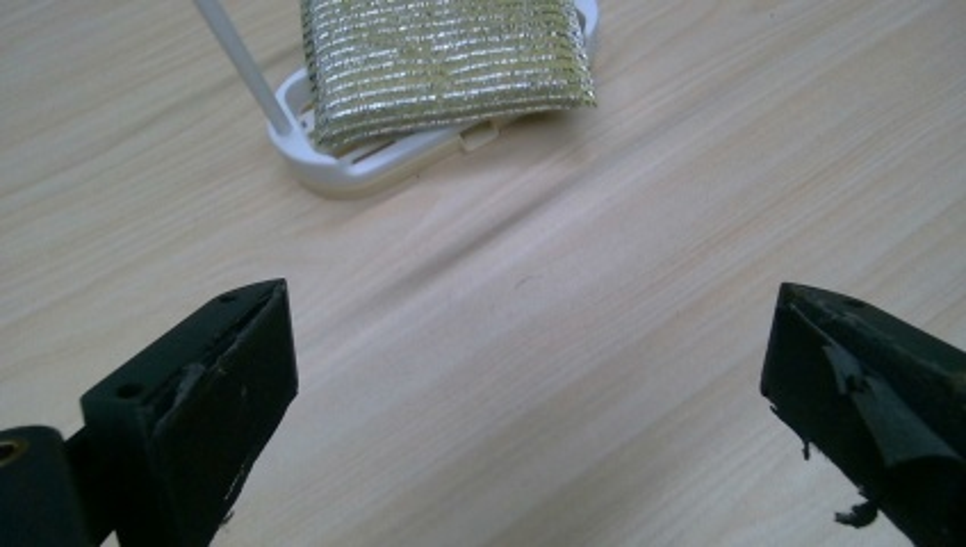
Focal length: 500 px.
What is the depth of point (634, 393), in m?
0.18
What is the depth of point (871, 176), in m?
0.21
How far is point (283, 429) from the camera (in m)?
0.19
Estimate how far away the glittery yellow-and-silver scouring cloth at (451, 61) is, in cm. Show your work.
True size ≈ 12.2 cm
Opposite edges: (312, 75), (584, 49)
Size in pixels = √((584 − 312)² + (75 − 49)²) = 273 px
Depth = focal length × true size / size in pixels = 500 × 12.2 / 273 = 22.3 cm
